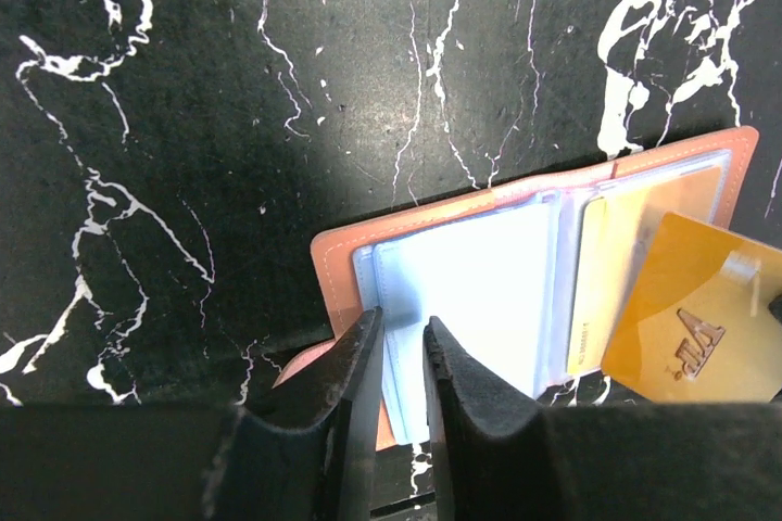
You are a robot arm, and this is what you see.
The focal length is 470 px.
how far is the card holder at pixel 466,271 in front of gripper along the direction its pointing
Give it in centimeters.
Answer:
About 1.9 cm
